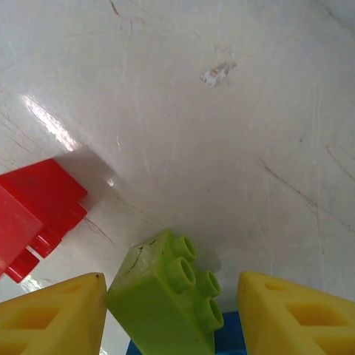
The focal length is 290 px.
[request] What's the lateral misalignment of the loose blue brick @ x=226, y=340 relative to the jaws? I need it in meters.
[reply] Right by 0.020 meters
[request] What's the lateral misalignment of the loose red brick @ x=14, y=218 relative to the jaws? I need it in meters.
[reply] Left by 0.044 meters
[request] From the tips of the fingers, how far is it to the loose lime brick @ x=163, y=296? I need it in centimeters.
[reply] Roughly 1.6 centimeters
